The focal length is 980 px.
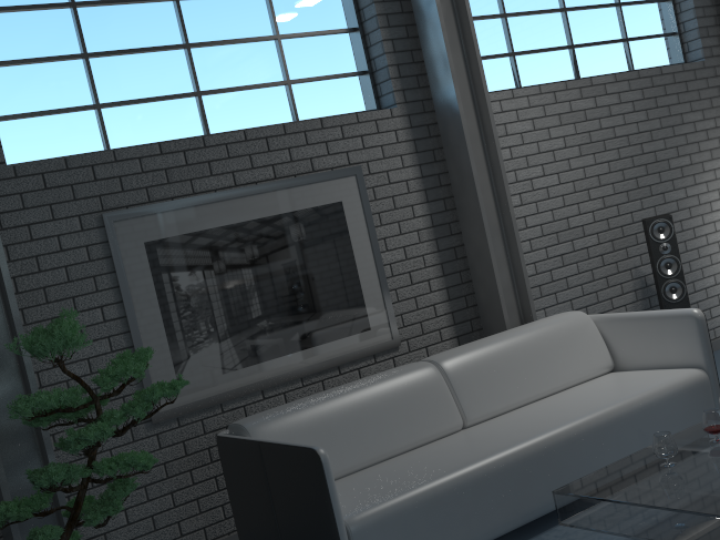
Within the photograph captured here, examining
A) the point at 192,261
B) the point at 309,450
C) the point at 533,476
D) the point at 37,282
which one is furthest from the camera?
the point at 192,261

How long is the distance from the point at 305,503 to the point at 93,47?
253 centimetres

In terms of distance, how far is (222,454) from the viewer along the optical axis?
417cm

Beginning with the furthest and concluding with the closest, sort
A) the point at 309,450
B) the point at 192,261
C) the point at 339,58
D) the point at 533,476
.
the point at 339,58 → the point at 192,261 → the point at 533,476 → the point at 309,450

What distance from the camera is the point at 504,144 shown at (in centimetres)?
598

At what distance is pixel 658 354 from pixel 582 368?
0.38m

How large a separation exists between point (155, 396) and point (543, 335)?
2403 mm

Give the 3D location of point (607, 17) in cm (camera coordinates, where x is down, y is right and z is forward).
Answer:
(-174, 171, 688)

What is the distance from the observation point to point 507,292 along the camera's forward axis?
5.60 m

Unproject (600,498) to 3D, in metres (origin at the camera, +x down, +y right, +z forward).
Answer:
(0.79, 0.83, 3.40)

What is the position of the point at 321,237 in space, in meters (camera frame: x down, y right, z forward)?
(-0.17, -0.20, 5.18)

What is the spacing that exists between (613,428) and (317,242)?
1794 millimetres

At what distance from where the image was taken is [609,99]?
257 inches

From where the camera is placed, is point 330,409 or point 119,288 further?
point 119,288

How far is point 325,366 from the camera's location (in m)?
5.12

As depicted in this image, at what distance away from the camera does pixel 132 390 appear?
4555mm

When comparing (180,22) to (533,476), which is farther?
(180,22)

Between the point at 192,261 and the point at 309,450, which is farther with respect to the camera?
the point at 192,261

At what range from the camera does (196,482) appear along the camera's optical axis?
15.4 ft

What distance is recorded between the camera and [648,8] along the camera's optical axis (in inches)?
280

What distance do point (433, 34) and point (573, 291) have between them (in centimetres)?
186

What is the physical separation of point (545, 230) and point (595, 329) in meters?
1.08

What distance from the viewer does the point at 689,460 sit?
3.60m
